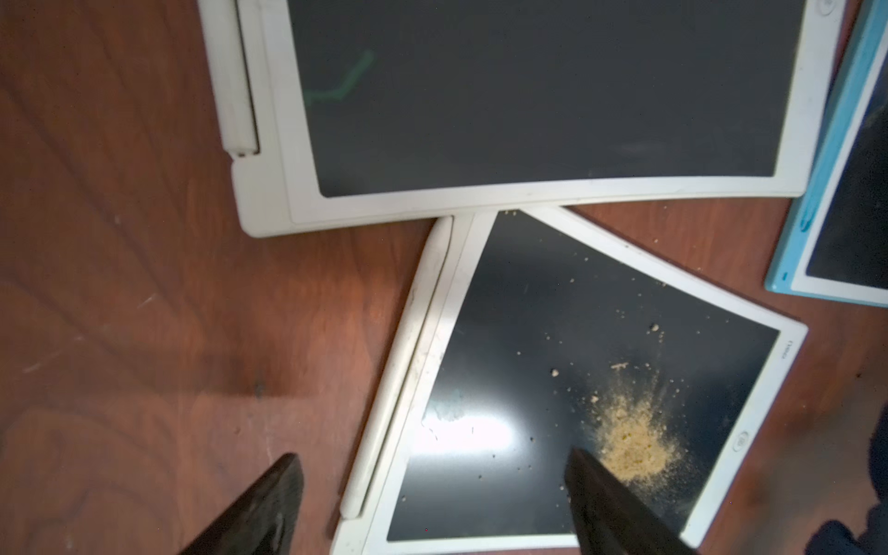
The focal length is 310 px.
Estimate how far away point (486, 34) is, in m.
0.102
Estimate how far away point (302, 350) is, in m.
0.112
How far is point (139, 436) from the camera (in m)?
0.103
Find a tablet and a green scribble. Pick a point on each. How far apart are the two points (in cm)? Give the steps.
Tablet: at (402, 110), depth ≈ 10.0 cm
Green scribble: at (337, 93), depth ≈ 9.3 cm
Offset across the image ≈ 1.9 cm
Depth offset = 10.0 - 9.3 = 0.7 cm
Distance = sqrt(offset across the image^2 + depth offset^2) = sqrt(1.9^2 + 0.7^2) = 2.0 cm
